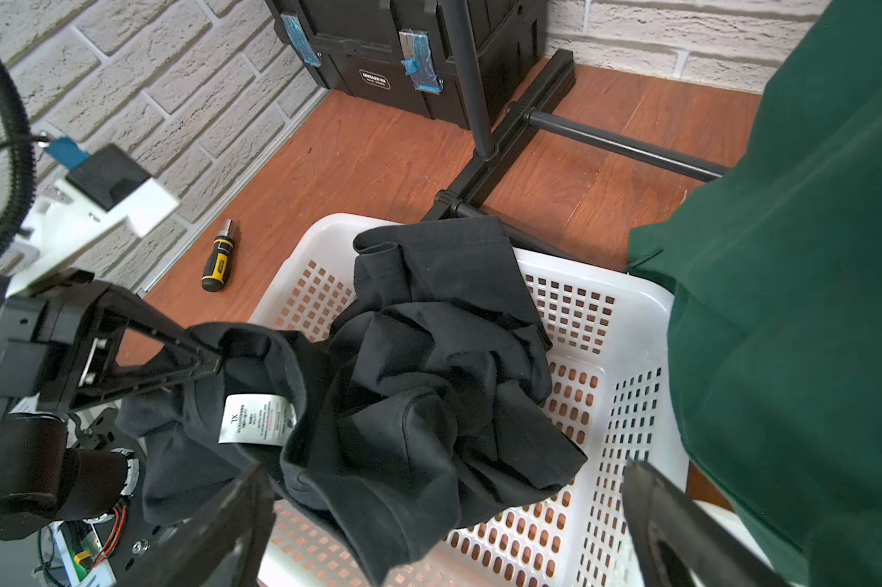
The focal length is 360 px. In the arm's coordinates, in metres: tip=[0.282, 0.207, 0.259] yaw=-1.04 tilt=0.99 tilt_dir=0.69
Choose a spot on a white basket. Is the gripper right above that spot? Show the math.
White basket: at (554, 552)
Spot straight below the gripper: (516, 490)
Offset right in the picture ≈ 0.023 m
Offset up in the picture ≈ -0.039 m
Picture right, in the arm's axes = (cos(yaw), sin(yaw)) = (cos(-1.04), sin(-1.04)) = (0.506, -0.862)
Picture up, in the arm's axes = (-sin(yaw), cos(yaw)) = (0.862, 0.506)
Move = offset right × picture right + offset up × picture up = 0.023 × (0.506, -0.862) + (-0.039) × (0.862, 0.506) = (-0.022, -0.040) m
Goal = tip + move = (0.282, 0.207) + (-0.022, -0.040) = (0.260, 0.167) m
Distance to move = √((-0.022)² + (-0.040)²) = 0.046 m
Lined up (within 0.02 m)? 0.046 ≥ 0.02, so no
